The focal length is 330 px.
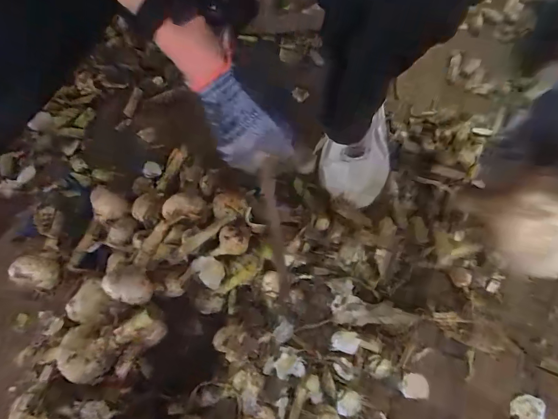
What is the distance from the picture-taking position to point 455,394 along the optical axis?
410 mm

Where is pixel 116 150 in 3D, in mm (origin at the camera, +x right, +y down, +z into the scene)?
(-263, -94, 535)

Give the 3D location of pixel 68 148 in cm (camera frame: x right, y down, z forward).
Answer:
(-34.0, -9.8, 53.2)

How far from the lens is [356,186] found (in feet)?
1.52

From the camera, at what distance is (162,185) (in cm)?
46.9

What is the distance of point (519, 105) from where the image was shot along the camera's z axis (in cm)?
54.6

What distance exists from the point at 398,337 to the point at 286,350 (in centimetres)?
14.4

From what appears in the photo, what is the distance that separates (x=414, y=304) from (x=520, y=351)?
0.14 m

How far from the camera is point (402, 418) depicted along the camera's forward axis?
0.40 metres

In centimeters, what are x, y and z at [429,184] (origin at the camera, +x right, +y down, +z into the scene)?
(21.3, -3.4, 48.7)

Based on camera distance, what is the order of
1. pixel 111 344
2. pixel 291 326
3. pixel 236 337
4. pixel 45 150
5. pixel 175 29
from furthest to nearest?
pixel 45 150 → pixel 291 326 → pixel 236 337 → pixel 111 344 → pixel 175 29

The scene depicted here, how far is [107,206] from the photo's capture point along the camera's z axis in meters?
0.46

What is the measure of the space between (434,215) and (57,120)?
0.59 metres

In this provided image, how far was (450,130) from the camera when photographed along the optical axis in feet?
1.72

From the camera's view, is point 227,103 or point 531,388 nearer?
point 227,103

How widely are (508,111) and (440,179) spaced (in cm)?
18.8

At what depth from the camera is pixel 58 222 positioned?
479 mm

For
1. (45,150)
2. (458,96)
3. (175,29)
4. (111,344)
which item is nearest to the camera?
(175,29)

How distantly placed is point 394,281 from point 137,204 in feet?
1.16

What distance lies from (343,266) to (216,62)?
0.29 metres

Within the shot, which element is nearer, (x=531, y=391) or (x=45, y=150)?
(x=531, y=391)

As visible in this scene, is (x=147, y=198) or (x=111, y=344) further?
(x=147, y=198)

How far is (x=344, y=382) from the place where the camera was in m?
0.41
